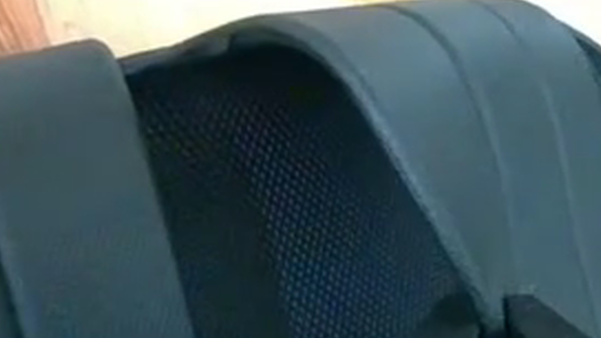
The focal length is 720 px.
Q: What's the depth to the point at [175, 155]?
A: 0.123 meters
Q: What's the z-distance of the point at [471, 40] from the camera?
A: 0.124 meters
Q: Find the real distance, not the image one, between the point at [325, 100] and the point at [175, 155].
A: 0.027 meters
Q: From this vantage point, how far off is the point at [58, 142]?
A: 0.118 meters
